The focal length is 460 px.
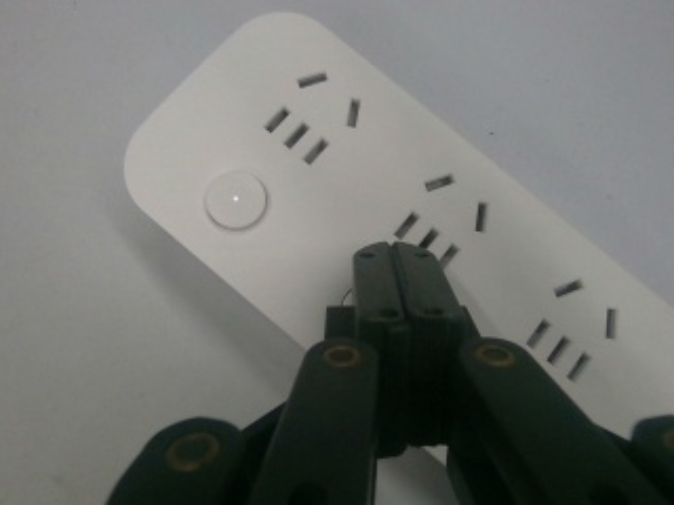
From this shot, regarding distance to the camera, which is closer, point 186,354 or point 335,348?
point 335,348

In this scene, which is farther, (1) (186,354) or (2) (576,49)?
(2) (576,49)

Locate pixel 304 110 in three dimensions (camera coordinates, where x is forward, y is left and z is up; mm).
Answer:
(115, 8, 36)

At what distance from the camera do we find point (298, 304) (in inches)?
4.23

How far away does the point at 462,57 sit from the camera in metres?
0.158

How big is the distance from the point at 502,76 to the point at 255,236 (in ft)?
0.352

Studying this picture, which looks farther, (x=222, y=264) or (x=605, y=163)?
(x=605, y=163)

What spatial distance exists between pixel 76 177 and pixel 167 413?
76 mm

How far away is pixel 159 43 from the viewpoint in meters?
0.149

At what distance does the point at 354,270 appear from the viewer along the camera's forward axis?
0.090m

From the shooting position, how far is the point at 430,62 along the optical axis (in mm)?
156

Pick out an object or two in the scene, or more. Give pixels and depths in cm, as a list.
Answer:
- round button (236, 198): 10.9 cm

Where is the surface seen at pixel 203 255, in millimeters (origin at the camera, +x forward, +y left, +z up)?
(108, 31, -1)

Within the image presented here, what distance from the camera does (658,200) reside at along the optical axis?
0.510 ft

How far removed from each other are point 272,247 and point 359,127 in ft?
0.122

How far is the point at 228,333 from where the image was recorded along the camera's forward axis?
0.136 metres

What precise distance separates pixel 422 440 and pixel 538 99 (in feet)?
0.425

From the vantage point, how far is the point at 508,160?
6.01 inches
